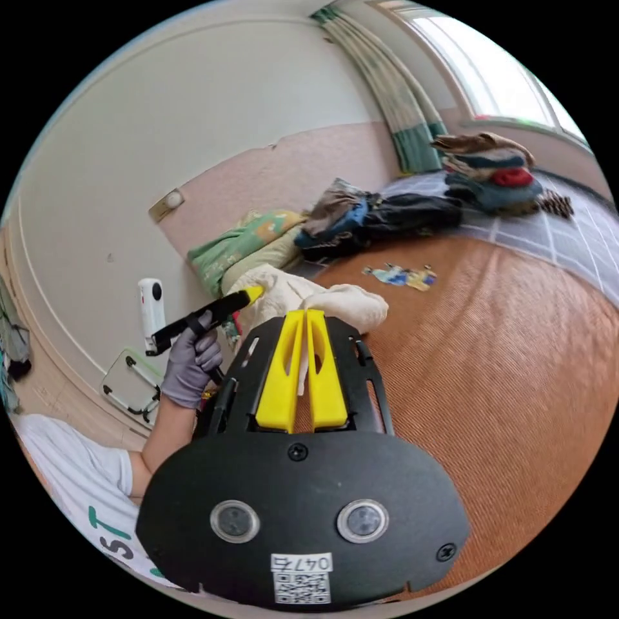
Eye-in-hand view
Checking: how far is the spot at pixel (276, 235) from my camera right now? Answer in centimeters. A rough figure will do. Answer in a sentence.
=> The distance between the lens and the spot at pixel (276, 235) is 86 centimeters.
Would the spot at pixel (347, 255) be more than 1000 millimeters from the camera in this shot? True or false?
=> False.
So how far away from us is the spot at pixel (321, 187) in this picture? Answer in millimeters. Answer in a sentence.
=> The spot at pixel (321, 187) sits 1253 millimeters from the camera.
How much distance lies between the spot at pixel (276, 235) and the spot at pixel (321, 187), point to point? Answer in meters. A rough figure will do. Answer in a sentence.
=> Taking depth into account, the spot at pixel (276, 235) and the spot at pixel (321, 187) are 0.78 meters apart.
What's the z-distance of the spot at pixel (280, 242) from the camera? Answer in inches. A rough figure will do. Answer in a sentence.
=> The camera is separated from the spot at pixel (280, 242) by 33 inches.
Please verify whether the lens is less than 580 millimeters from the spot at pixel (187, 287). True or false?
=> False.
